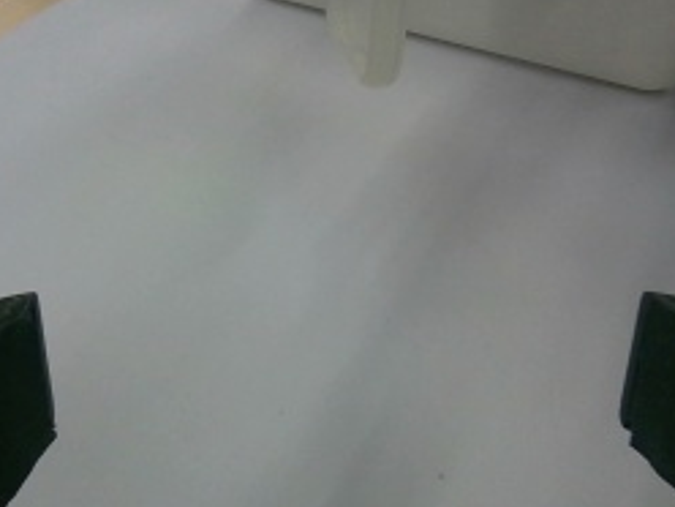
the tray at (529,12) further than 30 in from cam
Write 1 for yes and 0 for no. 0
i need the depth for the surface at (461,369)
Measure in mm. 215 mm
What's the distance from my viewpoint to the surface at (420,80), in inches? 13.2 in
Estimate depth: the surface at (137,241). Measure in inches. 10.0 in
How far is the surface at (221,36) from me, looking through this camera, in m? 0.369 m
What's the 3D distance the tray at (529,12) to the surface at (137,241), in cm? 22.6 cm
